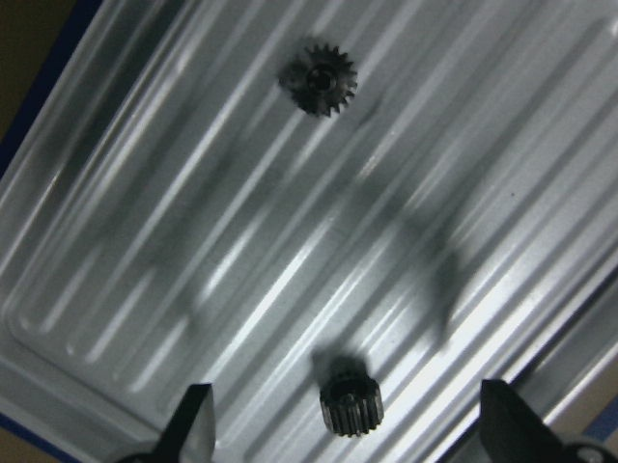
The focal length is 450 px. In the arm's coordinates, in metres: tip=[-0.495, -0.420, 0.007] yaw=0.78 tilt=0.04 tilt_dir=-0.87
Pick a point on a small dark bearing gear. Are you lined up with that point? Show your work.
Small dark bearing gear: at (321, 79)
Where the gripper would land: (344, 393)
Gap right in the picture ≈ -0.006 m
Gap up in the picture ≈ 0.107 m
Picture right, in the arm's axes = (cos(yaw), sin(yaw)) = (cos(0.78), sin(0.78)) = (0.711, 0.703)
Picture up, in the arm's axes = (-sin(yaw), cos(yaw)) = (-0.703, 0.711)
Move = gap right × picture right + gap up × picture up = -0.006 × (0.711, 0.703) + 0.107 × (-0.703, 0.711) = (-0.079, 0.072) m
Goal = tip + move = (-0.495, -0.420) + (-0.079, 0.072) = (-0.574, -0.348) m
Distance to move = √((-0.079)² + 0.072²) = 0.107 m
Lined up (within 0.02 m)? 0.107 ≥ 0.02, so no
